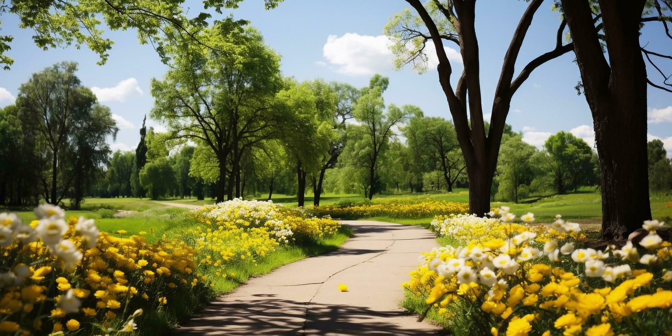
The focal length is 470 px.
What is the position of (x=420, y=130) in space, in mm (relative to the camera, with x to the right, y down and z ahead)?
(10558, -4752, 59188)

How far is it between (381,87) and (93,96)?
24.2 meters

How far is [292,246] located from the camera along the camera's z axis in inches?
416

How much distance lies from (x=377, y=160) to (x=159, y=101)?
20897mm

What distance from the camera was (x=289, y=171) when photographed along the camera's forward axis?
48688 millimetres

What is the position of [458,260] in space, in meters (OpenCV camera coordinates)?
(0.76, 0.57, 2.92)

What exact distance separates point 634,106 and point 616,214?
1.72 metres

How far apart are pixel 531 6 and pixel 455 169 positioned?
50777 mm

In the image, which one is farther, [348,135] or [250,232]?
[348,135]

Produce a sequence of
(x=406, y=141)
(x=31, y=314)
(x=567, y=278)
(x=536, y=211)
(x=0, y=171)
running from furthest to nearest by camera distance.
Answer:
(x=406, y=141) → (x=0, y=171) → (x=536, y=211) → (x=31, y=314) → (x=567, y=278)

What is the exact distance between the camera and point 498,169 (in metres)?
47.1

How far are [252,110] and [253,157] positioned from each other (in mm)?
5126

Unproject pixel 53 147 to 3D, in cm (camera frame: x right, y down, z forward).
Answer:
(-2119, -150, 3538)

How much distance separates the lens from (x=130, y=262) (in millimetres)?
4070

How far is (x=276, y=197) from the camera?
77.4 meters

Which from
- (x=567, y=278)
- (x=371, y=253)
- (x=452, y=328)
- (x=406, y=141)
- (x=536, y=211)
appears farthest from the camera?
(x=406, y=141)

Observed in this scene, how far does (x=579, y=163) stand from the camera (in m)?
58.2

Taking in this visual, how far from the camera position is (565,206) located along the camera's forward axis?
26984 mm

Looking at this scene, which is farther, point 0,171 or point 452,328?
point 0,171

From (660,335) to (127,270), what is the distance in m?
4.15

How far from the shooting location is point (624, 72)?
7.27 metres

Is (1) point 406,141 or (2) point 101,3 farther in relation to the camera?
(1) point 406,141

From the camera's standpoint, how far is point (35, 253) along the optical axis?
3150 millimetres
